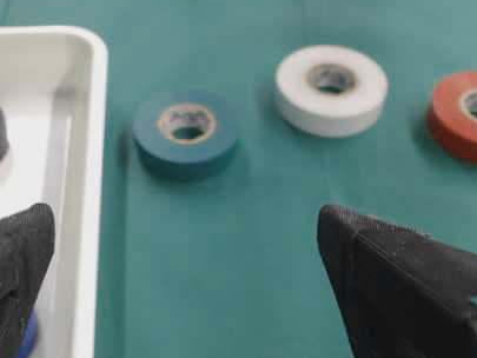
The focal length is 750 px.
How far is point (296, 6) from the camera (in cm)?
61.1
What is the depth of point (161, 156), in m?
0.476
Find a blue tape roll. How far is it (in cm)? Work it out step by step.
Location: (184, 130)
Endpoints: (134, 136), (237, 136)
Size in pixels = 237 − 134 = 103 px
Real size ≈ 6.7 cm
Depth = focal length × real size / size in pixels = 750 × 6.7 / 103 = 48.8 cm
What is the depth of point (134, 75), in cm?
55.3
